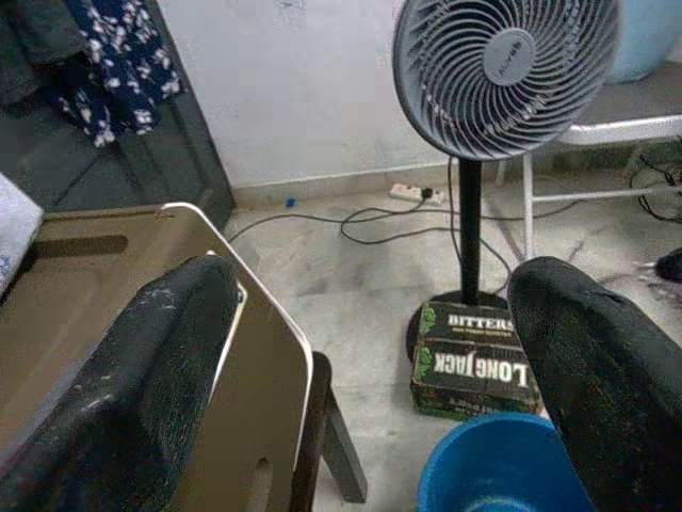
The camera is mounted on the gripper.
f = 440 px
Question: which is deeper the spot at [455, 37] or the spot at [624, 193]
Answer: spot at [624, 193]

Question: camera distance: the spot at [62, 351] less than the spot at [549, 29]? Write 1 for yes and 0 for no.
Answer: 1

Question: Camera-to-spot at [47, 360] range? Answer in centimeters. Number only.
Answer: 23.5

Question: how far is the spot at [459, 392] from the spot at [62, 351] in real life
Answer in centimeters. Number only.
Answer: 68.5

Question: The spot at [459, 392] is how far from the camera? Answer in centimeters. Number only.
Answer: 78.1

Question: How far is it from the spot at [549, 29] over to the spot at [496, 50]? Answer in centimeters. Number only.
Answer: 6.4

